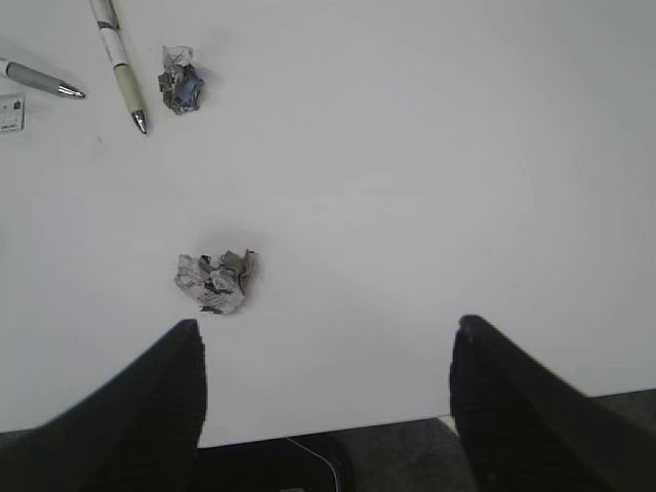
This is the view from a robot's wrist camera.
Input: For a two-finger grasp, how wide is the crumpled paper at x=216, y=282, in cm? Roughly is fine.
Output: 4 cm
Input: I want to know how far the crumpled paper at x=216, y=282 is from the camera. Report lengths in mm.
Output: 317 mm
